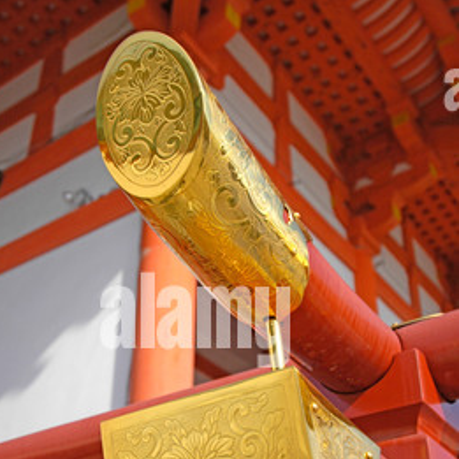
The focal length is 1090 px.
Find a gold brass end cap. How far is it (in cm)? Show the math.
Pixel: (150, 115)
Endpoints: (146, 197), (152, 32)
Apparent size = √((152 − 146)² + (197 − 32)²) = 165 px
Actual size ≈ 12.7 cm
Distance from the camera = focal length × actual size / apparent size = 1090 × 12.7 / 165 = 83.9 cm
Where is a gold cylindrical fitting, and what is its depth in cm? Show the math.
Pixel: (199, 180)
Endpoints: (118, 50), (284, 317)
Apparent size = √((284 − 118)² + (317 − 50)²) = 314 px
Actual size ≈ 24.5 cm
Distance from the camera = focal length × actual size / apparent size = 1090 × 24.5 / 314 = 85.0 cm
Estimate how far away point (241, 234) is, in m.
0.869
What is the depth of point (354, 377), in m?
1.098
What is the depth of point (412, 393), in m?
1.080
